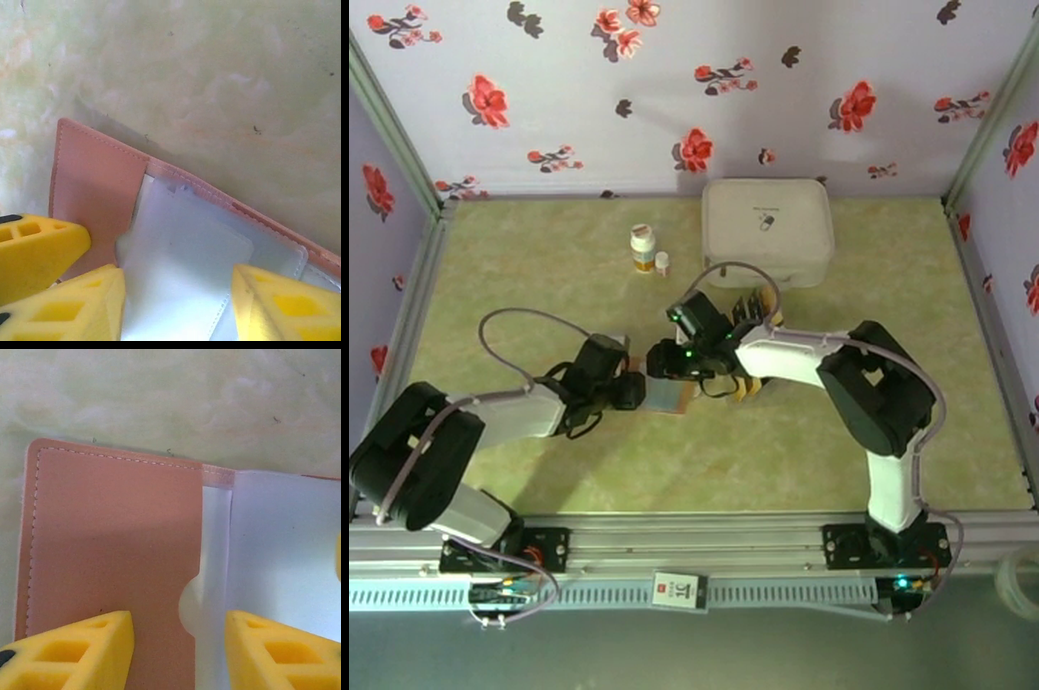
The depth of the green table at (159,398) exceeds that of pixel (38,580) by 0.022 metres.
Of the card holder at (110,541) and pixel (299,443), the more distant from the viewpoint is pixel (299,443).
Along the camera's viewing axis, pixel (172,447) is 0.111 metres out.
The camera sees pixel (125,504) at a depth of 0.098 metres.
